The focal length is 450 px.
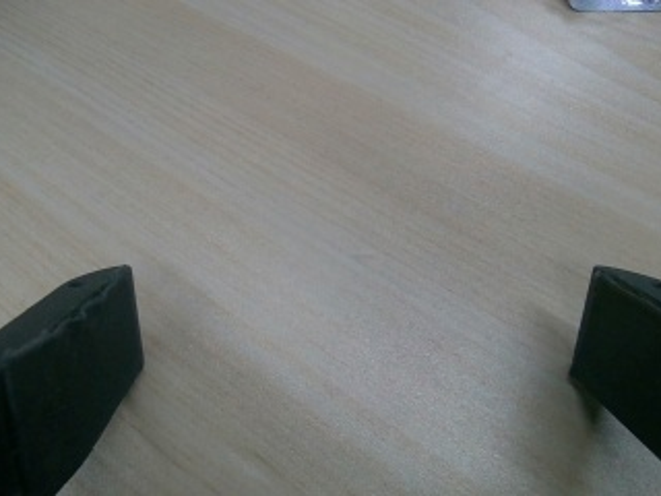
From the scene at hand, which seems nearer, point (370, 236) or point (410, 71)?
point (370, 236)

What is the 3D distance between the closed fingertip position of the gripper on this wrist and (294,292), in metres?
0.015

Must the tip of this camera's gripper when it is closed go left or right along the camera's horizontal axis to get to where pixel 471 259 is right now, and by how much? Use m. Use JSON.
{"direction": "right", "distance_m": 0.030}

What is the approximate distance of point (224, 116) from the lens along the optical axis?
0.428ft

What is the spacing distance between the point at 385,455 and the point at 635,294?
55mm

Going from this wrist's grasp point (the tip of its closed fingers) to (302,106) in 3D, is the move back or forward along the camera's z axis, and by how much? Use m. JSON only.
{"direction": "forward", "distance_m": 0.020}

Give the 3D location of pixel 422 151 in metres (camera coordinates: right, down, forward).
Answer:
(0.026, -0.027, 0.127)

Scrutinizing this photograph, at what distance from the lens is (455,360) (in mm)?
101

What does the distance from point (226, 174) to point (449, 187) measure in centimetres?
6.0

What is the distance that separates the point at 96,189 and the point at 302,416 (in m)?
0.080

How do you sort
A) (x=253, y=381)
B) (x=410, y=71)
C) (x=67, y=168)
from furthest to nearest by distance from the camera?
(x=410, y=71)
(x=67, y=168)
(x=253, y=381)

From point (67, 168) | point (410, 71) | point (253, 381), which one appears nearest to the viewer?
point (253, 381)

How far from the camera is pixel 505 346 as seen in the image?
103mm

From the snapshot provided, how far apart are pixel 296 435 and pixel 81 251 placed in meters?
0.069

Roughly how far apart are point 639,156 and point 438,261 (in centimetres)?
6.9

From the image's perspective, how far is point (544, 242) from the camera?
0.115 metres

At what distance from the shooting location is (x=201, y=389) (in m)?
0.096

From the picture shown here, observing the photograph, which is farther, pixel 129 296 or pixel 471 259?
pixel 471 259

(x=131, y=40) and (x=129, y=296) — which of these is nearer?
(x=129, y=296)

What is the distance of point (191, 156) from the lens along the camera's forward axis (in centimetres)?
12.4

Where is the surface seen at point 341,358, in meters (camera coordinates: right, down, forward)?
(0.002, 0.025, 0.100)

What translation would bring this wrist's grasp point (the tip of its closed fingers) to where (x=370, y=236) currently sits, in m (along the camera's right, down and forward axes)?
(0.006, -0.009, 0.002)

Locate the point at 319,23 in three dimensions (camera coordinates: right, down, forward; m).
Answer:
(-0.004, -0.075, 0.149)

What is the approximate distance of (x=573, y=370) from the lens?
0.099 meters

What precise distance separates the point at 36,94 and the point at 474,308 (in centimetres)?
14.0

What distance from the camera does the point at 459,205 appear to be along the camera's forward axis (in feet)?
0.391

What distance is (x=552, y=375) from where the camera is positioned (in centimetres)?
10.1
